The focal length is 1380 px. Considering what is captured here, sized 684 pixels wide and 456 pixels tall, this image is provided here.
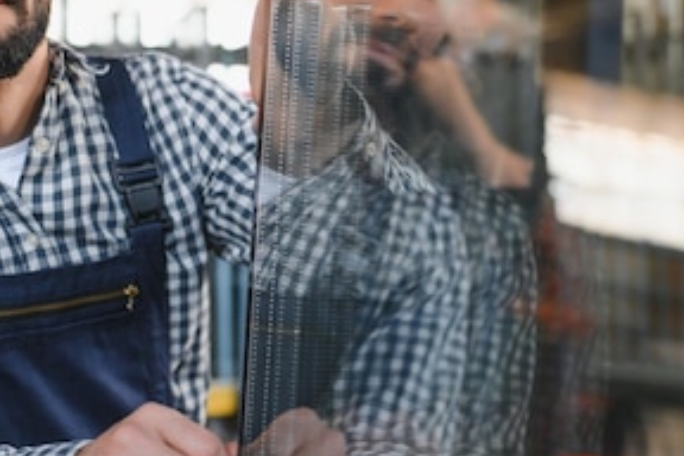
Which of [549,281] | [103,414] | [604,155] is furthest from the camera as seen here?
[103,414]

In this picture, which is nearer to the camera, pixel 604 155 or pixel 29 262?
pixel 604 155

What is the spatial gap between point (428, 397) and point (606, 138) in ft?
1.10

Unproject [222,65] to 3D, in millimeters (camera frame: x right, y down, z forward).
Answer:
(-376, -510, 4302)

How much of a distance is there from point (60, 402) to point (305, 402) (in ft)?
1.15

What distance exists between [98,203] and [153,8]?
11.4m

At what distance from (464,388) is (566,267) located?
171 mm

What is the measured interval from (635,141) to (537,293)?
0.26m

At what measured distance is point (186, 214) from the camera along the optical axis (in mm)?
1446

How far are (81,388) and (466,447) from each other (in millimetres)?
412

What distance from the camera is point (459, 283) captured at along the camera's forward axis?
3.73 feet

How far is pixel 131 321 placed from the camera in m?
1.37

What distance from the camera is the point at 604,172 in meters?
0.87

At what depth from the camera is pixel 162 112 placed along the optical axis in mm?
1439

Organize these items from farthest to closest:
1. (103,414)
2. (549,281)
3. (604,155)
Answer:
(103,414) > (549,281) > (604,155)

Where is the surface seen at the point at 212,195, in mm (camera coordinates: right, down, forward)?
(-137, -34, 1457)

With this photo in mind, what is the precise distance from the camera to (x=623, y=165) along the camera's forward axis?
0.84 metres

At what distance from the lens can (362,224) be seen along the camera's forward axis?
109cm

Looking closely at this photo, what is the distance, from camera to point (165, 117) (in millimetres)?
1437

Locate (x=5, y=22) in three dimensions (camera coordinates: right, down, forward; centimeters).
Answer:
(-33, -20, 132)

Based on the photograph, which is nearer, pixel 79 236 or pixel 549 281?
pixel 549 281

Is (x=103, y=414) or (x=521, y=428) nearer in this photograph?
(x=521, y=428)

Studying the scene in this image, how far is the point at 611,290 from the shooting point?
0.92m
